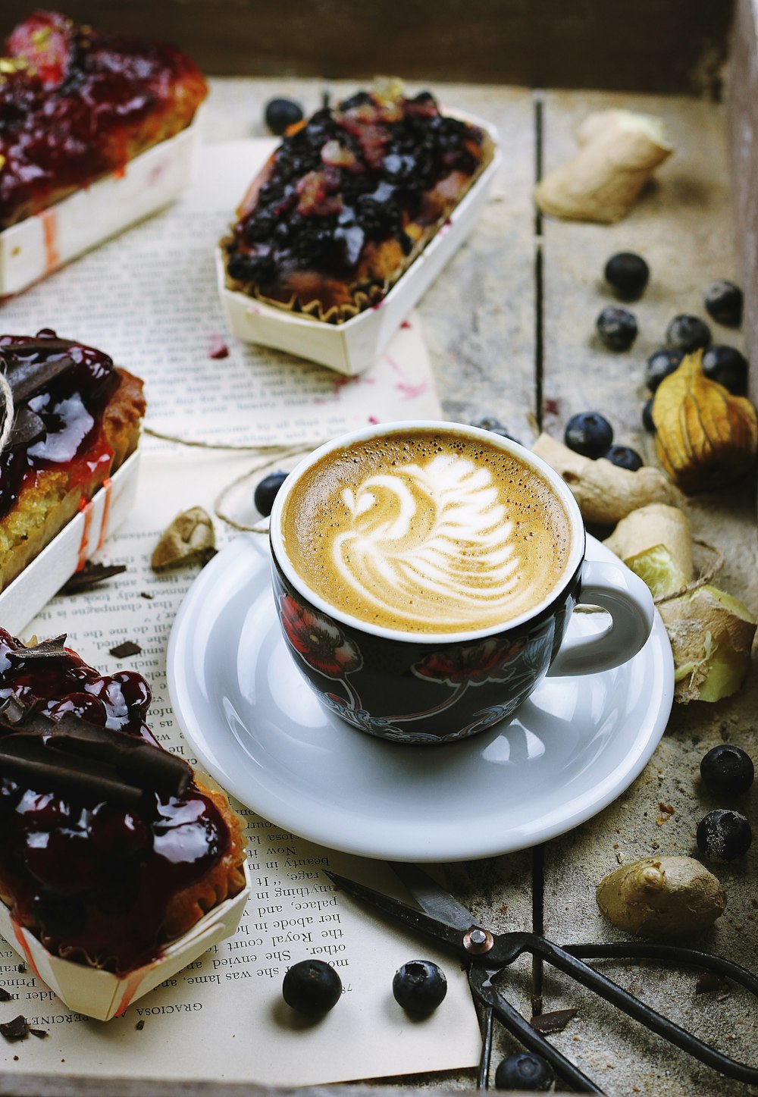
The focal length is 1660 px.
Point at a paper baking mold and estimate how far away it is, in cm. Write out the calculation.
Location: (374, 319)
Opposite edges: (264, 346), (499, 164)
Apparent size = √((499 - 264)² + (346 - 164)²) = 297 px
Actual size ≈ 11.3 cm
Depth = focal length × actual size / apparent size = 1660 × 11.3 / 297 = 63.2 cm
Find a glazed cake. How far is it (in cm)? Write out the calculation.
Location: (351, 202)
Opposite edges: (242, 292), (458, 118)
Apparent size = √((458 - 242)² + (292 - 118)²) = 277 px
Actual size ≈ 10.7 cm
Depth = focal length × actual size / apparent size = 1660 × 10.7 / 277 = 64.1 cm
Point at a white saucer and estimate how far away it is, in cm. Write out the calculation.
Location: (383, 775)
Opposite edges: (172, 692), (633, 775)
Apparent size = √((633 - 172)² + (775 - 692)²) = 468 px
Actual size ≈ 13.3 cm
Depth = focal length × actual size / apparent size = 1660 × 13.3 / 468 = 47.2 cm
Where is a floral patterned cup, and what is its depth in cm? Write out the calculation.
Location: (452, 662)
Opposite edges: (287, 642), (649, 619)
Apparent size = √((649 - 287)² + (642 - 619)²) = 363 px
Actual size ≈ 9.9 cm
Depth = focal length × actual size / apparent size = 1660 × 9.9 / 363 = 45.3 cm
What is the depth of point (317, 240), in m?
0.615
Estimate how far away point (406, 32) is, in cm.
80.1
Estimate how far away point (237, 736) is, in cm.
47.2
